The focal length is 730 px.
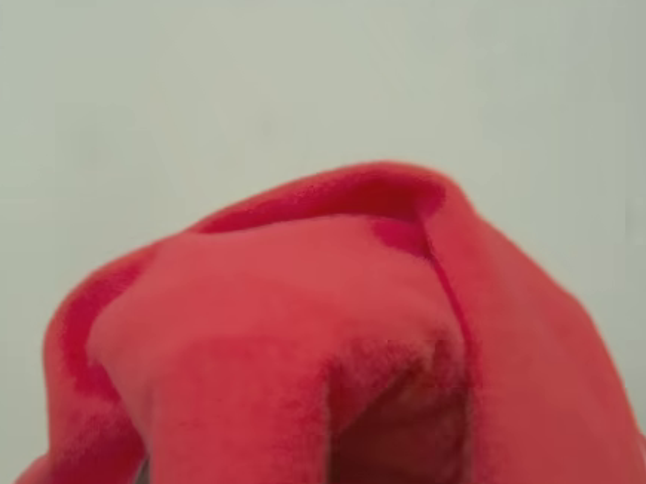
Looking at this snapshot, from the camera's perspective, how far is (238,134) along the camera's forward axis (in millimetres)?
586

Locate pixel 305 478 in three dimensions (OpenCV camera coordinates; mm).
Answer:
(-2, 24, 71)

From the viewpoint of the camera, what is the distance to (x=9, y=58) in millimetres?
603

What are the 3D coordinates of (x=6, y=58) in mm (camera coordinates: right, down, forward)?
(-257, -147, 603)

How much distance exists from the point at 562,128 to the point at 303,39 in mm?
189

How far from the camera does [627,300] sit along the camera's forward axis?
569mm

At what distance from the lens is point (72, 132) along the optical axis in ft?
2.01

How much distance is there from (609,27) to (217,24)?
10.32 inches

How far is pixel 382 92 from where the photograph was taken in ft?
1.82

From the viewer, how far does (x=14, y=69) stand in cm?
60.4

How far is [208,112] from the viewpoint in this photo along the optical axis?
58.5 cm

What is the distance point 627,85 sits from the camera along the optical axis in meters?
0.53

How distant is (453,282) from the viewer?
10.0 cm

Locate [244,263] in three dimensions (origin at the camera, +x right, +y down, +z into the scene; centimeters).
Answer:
(-1.1, 0.3, 9.6)
